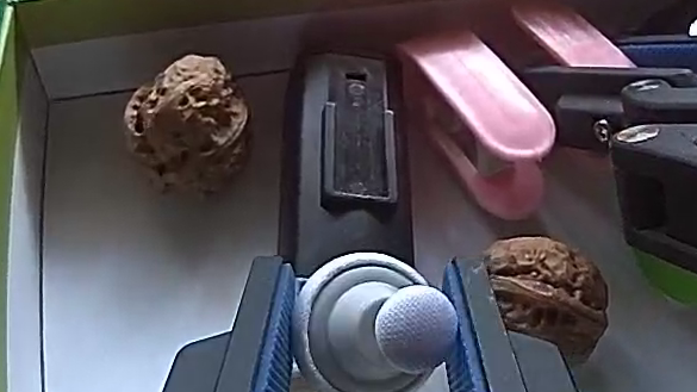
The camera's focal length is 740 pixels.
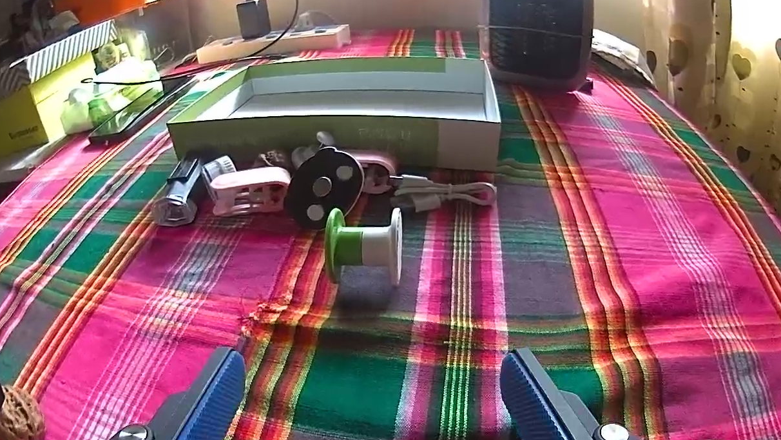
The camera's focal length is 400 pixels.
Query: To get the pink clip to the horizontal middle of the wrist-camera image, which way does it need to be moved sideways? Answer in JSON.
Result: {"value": "right"}
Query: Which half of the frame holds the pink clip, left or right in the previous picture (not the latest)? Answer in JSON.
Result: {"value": "right"}
